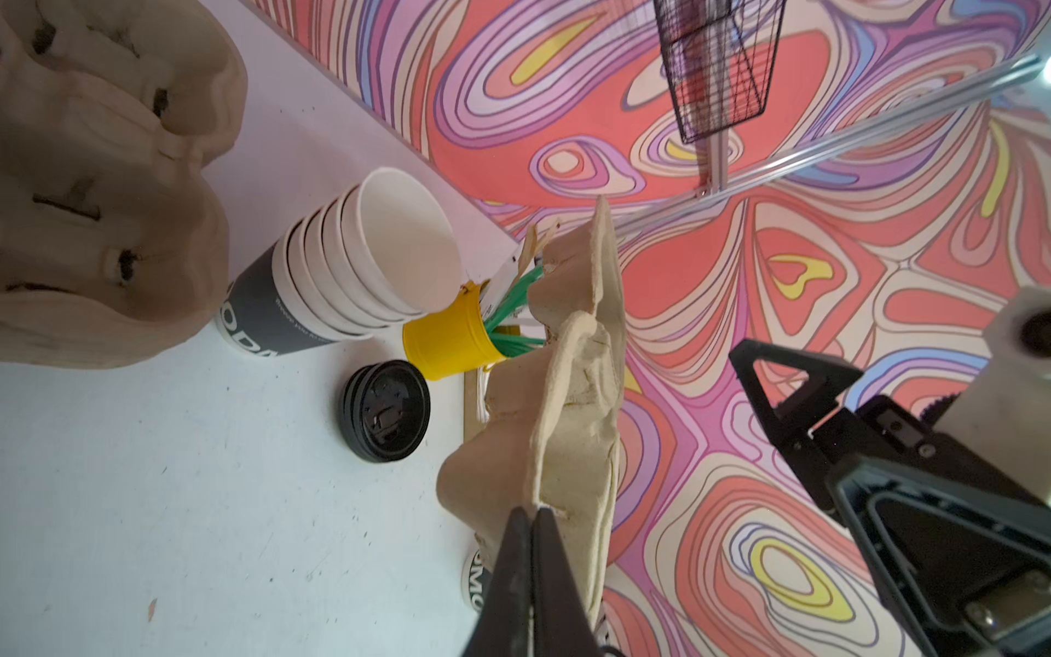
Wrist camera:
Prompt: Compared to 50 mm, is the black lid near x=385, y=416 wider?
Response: yes

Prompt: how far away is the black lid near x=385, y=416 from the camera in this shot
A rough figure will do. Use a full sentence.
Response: In this image, the depth of the black lid near x=385, y=416 is roughly 36 cm.

